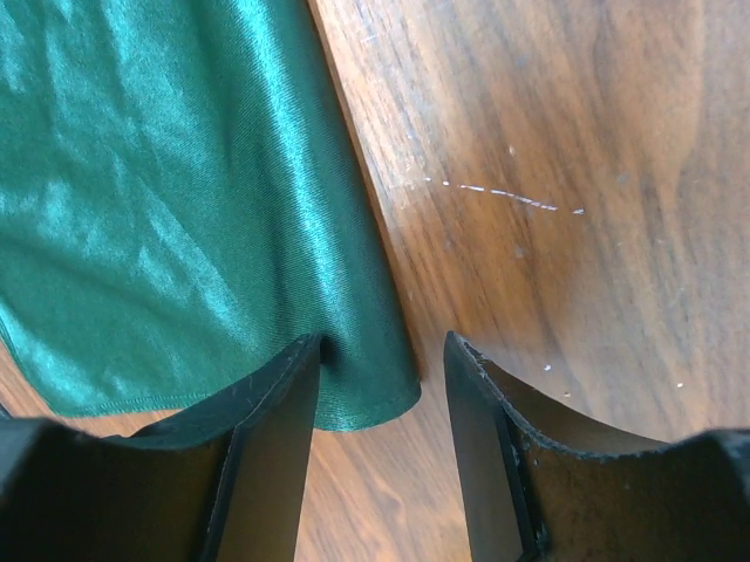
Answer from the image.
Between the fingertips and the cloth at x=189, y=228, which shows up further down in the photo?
the fingertips
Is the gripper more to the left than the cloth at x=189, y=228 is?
no
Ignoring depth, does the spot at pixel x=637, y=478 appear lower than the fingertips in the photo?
yes
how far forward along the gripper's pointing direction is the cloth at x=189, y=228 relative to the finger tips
approximately 4.7 cm
